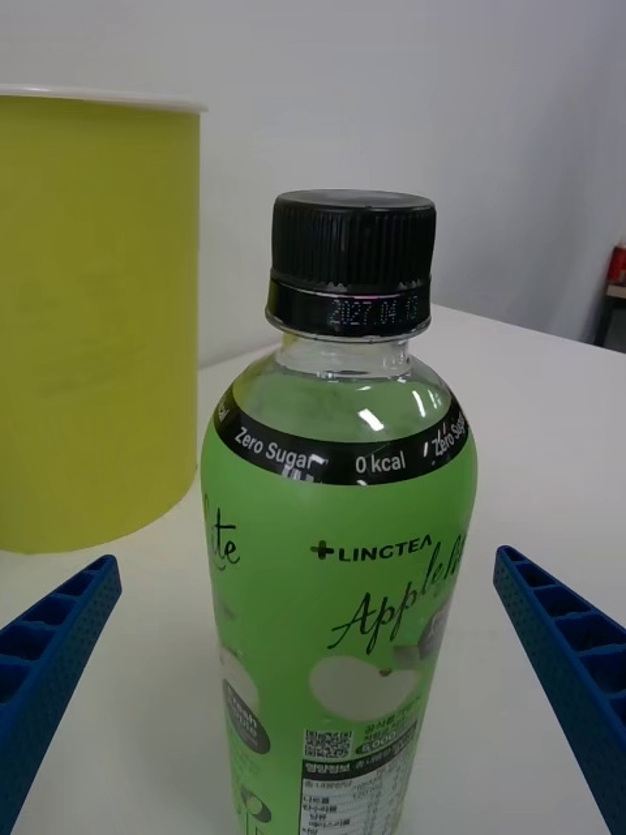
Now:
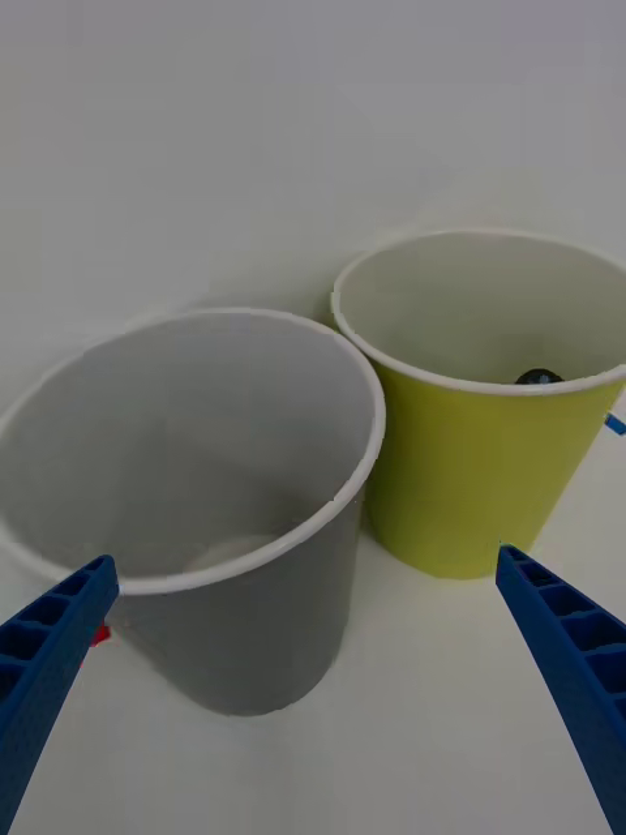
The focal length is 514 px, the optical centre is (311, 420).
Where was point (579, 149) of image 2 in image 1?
[202, 71]
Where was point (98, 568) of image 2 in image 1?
on the gripper
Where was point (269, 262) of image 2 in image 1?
out of view
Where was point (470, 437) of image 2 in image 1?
out of view
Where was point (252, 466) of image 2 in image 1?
out of view
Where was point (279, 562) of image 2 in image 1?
out of view
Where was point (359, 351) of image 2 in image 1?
out of view
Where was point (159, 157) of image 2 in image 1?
out of view
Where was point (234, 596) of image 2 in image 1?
out of view
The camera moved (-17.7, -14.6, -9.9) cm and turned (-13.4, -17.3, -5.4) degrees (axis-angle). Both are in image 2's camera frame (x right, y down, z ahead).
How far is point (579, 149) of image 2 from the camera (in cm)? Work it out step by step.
In image 1: (202, 71)
Lens distortion: small
Without the rotation = (202, 71) rotated by (13.4, 17.3, 5.4) degrees = (400, -141)
Shift in y = -141 - 149 = -290 px
Pixels from centre = -141 - 420 = -561 px
Depth = (focal length * move down - pixels from centre * move ahead) / shift = (514 * (-14.6) - (-561) * (-9.9)) / (-290) = (-7504.4 - 5553.9) / (-290) = -13058.3 / (-290) = 45.0 cm
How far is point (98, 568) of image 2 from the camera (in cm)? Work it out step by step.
In image 1: it moves with the camera, so can't triangulate
Depth ~ 13.8 cm
